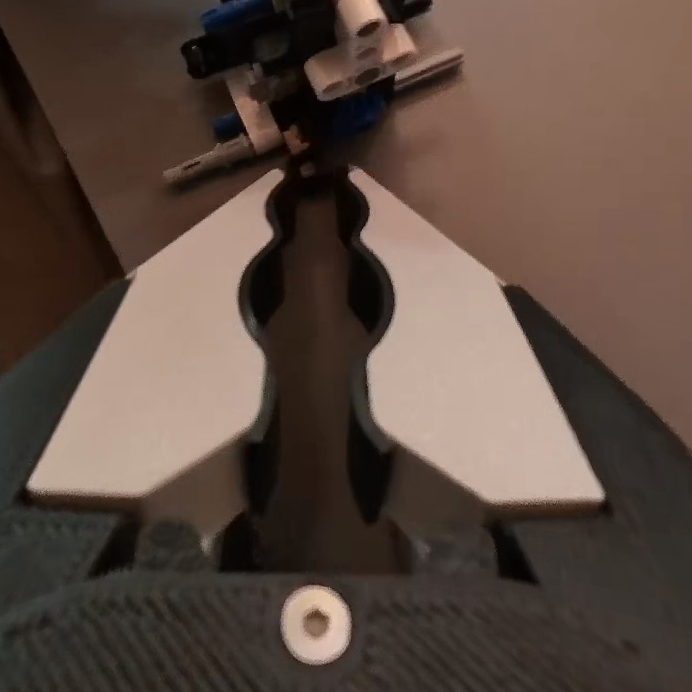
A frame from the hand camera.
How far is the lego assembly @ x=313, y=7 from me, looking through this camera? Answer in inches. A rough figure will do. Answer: 4 in
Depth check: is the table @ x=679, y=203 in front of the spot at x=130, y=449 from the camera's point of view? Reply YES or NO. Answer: NO
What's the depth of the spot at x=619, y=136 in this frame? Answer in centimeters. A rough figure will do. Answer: 15 cm
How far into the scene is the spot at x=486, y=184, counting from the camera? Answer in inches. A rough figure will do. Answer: 6 in
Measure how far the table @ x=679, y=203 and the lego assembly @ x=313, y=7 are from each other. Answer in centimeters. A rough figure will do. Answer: 11 cm
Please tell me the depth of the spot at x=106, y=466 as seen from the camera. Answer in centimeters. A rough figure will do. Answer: 7 cm
